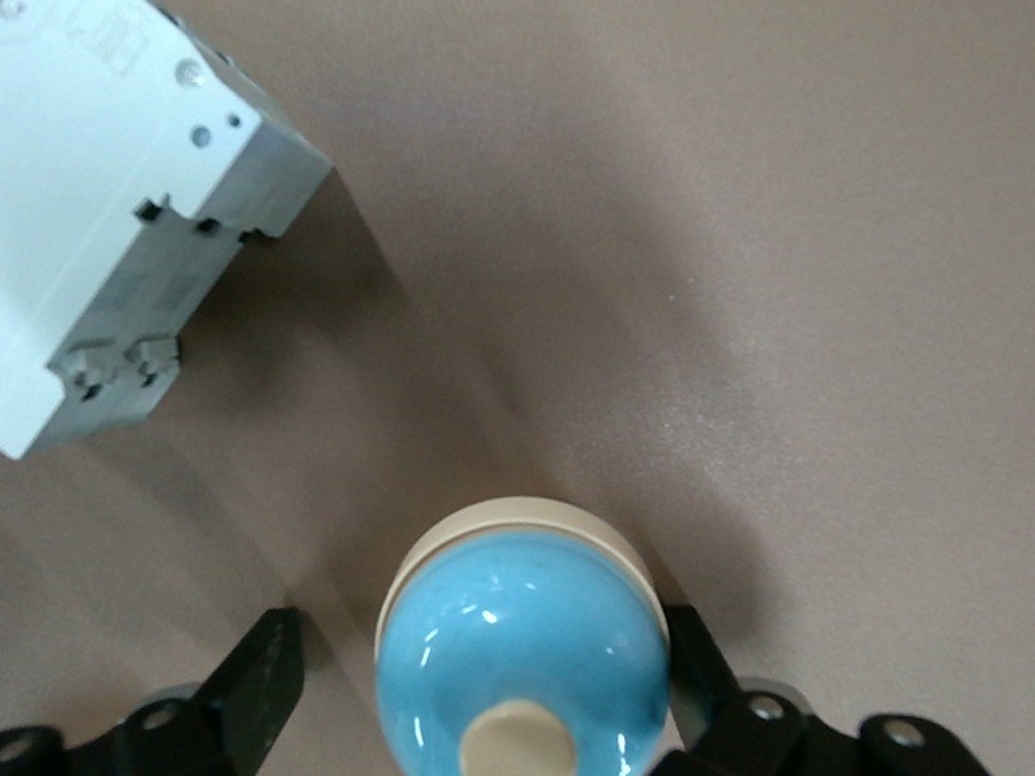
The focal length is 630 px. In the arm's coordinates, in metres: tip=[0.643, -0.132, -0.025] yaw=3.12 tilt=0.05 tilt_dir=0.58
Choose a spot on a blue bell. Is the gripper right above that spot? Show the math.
Blue bell: pixel (526, 637)
Spot straight below the gripper: (480, 618)
Error right in the image ≈ 0.013 m
Error up in the image ≈ 0.024 m (as if seen from straight overhead; perspective puts the point's pixel below the landing spot)
Image right, in the arm's axes = (cos(yaw), sin(yaw)) = (cos(3.12), sin(3.12)) = (-1.000, 0.022)
Image up, in the arm's axes = (-sin(yaw), cos(yaw)) = (-0.022, -1.000)
Move = error right · image right + error up · image up = 0.013 · (-1.000, 0.022) + 0.024 · (-0.022, -1.000) = (-0.014, -0.024) m
Target = tip + move = (0.643, -0.132) + (-0.014, -0.024) = (0.629, -0.156) m
Length of the move = √((-0.014)² + (-0.024)²) = 0.028 m
Lined up (within 0.02 m)? 0.028 ≥ 0.02, so no
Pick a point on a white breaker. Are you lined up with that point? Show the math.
White breaker: pixel (114, 209)
Spot straight below the gripper: (480, 618)
Error right in the image ≈ -0.051 m
Error up in the image ≈ 0.098 m
Image right, in the arm's axes = (cos(yaw), sin(yaw)) = (cos(3.12), sin(3.12)) = (-1.000, 0.022)
Image up, in the arm's axes = (-sin(yaw), cos(yaw)) = (-0.022, -1.000)
Move = error right · image right + error up · image up = -0.051 · (-1.000, 0.022) + 0.098 · (-0.022, -1.000) = (0.049, -0.099) m
Target = tip + move = (0.643, -0.132) + (0.049, -0.099) = (0.692, -0.231) m
Length of the move = √(0.049² + (-0.099)²) = 0.110 m
Lined up (within 0.02 m)? 0.110 ≥ 0.02, so no
